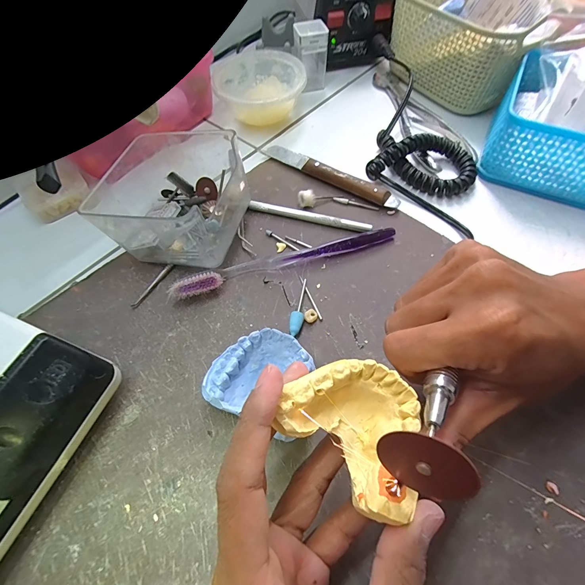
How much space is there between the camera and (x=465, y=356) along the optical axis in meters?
0.133

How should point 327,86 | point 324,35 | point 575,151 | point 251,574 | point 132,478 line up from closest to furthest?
point 251,574
point 132,478
point 575,151
point 324,35
point 327,86

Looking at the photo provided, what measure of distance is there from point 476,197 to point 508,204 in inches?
1.19

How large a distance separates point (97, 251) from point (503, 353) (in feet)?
1.021

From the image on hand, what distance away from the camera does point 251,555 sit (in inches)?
4.12

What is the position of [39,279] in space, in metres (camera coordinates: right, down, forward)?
(-0.217, -0.011, 0.267)

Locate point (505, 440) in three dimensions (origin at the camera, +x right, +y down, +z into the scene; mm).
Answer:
(132, 92, 194)

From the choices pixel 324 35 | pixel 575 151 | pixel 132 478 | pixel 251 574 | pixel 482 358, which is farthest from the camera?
pixel 324 35

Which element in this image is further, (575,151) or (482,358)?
(575,151)

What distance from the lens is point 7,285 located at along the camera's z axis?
26.0cm

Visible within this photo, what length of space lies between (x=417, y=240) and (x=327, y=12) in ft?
0.973

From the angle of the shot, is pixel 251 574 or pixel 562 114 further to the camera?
pixel 562 114

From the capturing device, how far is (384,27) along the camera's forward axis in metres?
0.384

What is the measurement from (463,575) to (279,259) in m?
0.224

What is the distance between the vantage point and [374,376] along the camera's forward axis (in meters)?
0.148

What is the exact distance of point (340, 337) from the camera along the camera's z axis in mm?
232

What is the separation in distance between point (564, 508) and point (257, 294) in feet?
0.758

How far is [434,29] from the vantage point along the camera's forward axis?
32.7 centimetres

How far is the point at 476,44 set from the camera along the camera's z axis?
0.987ft

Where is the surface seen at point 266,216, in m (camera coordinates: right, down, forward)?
(-0.025, -0.071, 0.292)

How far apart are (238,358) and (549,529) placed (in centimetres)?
20.0

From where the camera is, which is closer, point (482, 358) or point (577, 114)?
point (482, 358)

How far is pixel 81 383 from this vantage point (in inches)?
6.77
